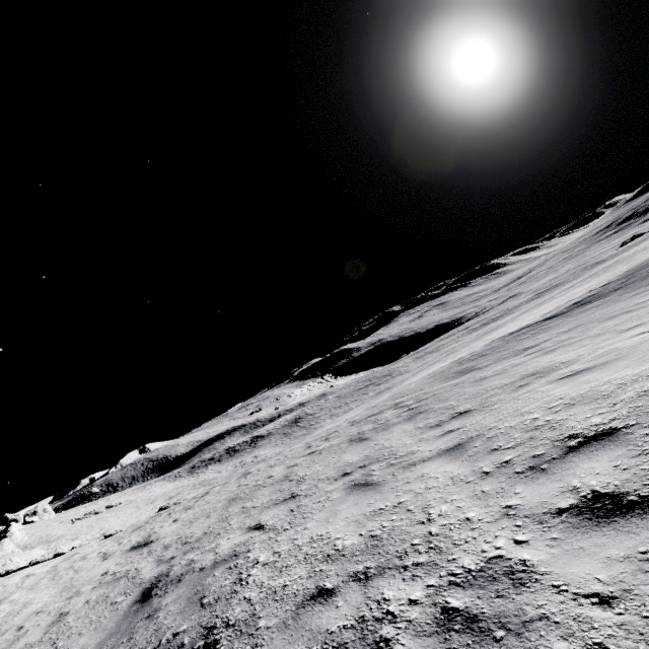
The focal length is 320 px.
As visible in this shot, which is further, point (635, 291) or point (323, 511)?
point (635, 291)

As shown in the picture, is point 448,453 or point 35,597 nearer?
point 448,453

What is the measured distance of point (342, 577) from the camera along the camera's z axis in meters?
2.90

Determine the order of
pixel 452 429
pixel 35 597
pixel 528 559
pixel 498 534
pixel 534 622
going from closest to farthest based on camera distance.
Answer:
pixel 534 622
pixel 528 559
pixel 498 534
pixel 452 429
pixel 35 597

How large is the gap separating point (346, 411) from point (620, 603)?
42690mm

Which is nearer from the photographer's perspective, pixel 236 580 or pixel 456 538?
pixel 456 538

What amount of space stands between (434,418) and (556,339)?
227 inches

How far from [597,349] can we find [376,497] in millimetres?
5581

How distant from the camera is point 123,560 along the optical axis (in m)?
8.58

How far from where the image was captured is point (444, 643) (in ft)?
5.72

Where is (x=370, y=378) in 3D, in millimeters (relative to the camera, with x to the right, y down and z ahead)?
(9846, 11578, 69250)

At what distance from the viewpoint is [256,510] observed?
7367 mm

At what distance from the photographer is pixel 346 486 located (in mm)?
5961

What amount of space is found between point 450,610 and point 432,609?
0.13m

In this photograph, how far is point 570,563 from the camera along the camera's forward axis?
1.87 m

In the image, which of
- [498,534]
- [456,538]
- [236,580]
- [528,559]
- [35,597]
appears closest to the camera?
[528,559]

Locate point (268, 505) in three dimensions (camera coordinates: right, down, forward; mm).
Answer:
(-1266, 4072, 7301)

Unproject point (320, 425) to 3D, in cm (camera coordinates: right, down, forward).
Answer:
(-47, 1350, 4341)

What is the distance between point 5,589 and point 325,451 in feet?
34.3

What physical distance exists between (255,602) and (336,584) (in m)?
1.04

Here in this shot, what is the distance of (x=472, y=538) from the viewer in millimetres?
2543

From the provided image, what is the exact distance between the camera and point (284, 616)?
2.78m

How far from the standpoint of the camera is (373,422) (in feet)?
37.3
